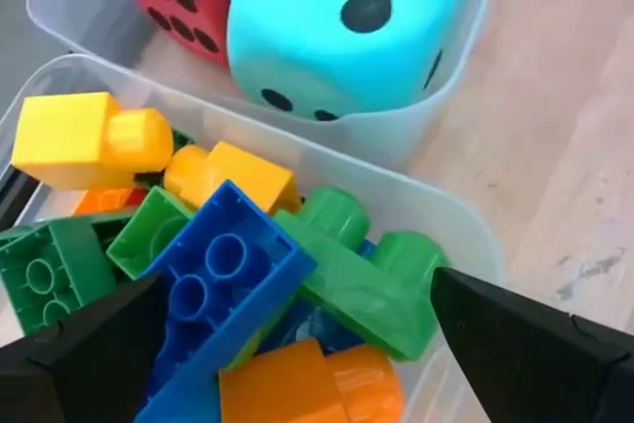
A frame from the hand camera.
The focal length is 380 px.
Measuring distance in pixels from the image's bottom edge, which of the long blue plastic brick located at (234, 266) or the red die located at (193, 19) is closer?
the long blue plastic brick

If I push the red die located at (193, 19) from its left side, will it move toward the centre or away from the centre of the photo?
toward the centre

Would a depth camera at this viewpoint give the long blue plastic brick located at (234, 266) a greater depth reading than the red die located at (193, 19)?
no

